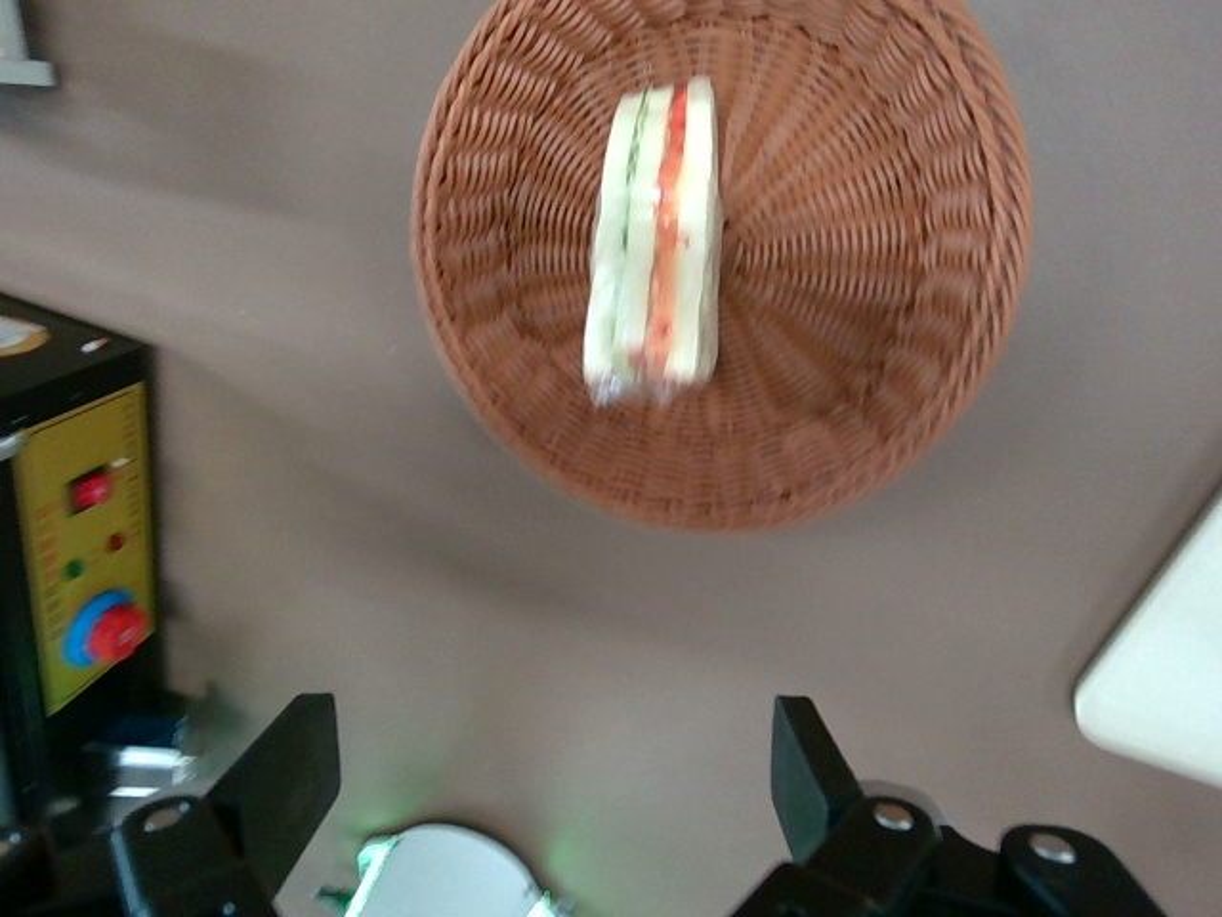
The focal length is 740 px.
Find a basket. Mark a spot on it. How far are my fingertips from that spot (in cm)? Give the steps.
Where the fingertips would meet: pixel (561, 705), depth ~ 16.3 cm
Basket: pixel (875, 191), depth ~ 36.6 cm
Forward = object depth - fingertip depth = 36.6 - 16.3 = 20.3 cm
Right of the fingertips ~ 14.1 cm
Down from the fingertips ~ -19.0 cm
Total distance = sqrt(forward**2 + right**2 + down**2) = sqrt(20.3**2 + 14.1**2 + (-19.0)**2) = 31.2 cm
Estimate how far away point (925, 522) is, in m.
0.45
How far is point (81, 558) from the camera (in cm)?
49.4
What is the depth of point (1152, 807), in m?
0.50
